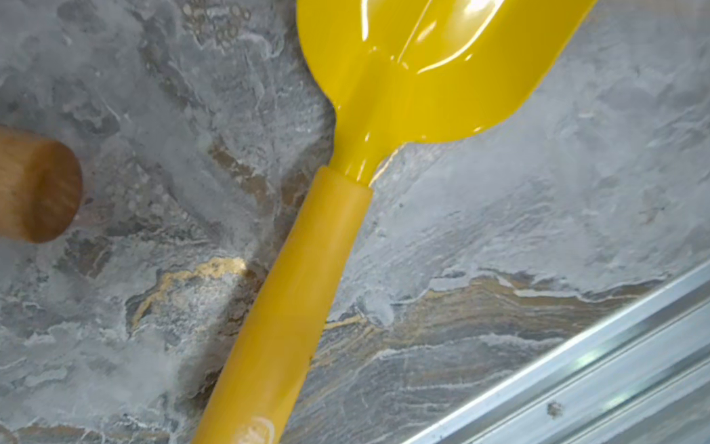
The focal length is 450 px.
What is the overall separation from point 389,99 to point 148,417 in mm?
127

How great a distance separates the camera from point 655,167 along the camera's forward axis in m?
0.164

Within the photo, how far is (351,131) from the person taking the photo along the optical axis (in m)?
0.124

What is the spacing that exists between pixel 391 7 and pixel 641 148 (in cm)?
10.0

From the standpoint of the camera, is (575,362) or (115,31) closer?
(115,31)

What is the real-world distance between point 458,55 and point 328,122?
3.9 cm

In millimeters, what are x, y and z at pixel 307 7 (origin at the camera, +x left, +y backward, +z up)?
(12, -112, 49)

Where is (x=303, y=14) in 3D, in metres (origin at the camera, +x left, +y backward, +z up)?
(0.013, -0.112, 0.048)

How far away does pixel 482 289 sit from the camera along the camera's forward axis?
0.542 ft

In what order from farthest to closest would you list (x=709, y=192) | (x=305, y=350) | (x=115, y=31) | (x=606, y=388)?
1. (x=606, y=388)
2. (x=709, y=192)
3. (x=305, y=350)
4. (x=115, y=31)

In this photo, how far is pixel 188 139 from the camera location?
0.123 m

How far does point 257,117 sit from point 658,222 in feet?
0.478

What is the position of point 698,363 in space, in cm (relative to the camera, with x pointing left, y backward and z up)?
(-14.3, -20.4, -5.6)

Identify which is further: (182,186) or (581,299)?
(581,299)

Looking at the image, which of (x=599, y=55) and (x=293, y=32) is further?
(x=599, y=55)

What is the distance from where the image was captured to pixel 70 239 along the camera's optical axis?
124mm

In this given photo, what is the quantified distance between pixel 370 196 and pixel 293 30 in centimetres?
4.7

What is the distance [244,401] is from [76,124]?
3.35 inches

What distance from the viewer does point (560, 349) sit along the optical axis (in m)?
0.183

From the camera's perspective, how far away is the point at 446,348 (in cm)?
17.0

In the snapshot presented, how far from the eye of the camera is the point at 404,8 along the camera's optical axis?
0.382 ft

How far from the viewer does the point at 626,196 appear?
0.545 feet

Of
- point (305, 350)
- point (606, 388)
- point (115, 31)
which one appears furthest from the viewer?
point (606, 388)
